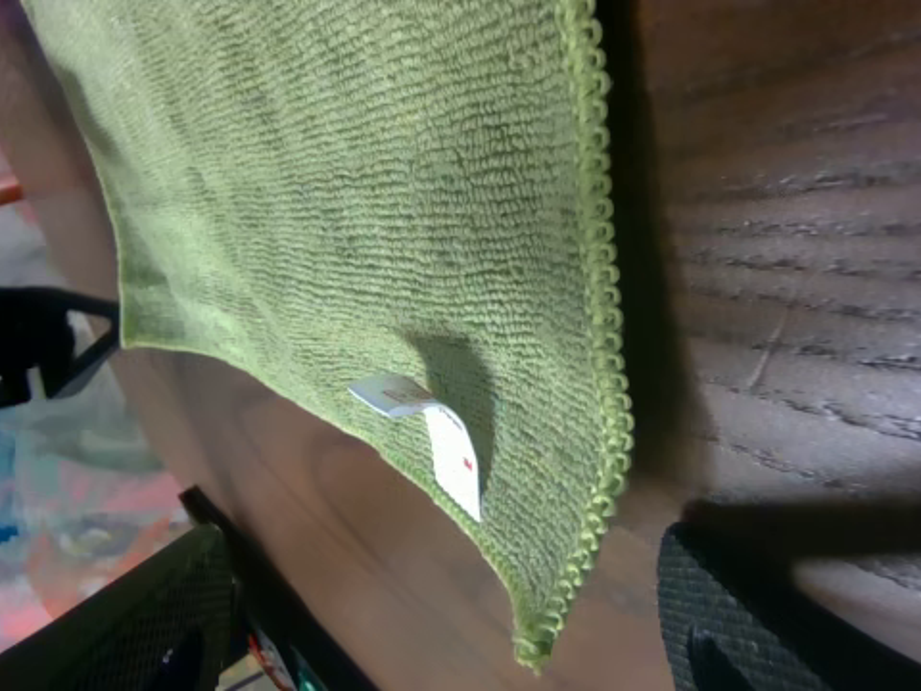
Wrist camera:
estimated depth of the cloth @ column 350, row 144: 0.114 m
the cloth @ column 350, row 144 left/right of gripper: Left
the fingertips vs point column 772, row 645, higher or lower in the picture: Higher
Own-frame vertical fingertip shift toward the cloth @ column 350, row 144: Up
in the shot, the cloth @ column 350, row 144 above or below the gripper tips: Above
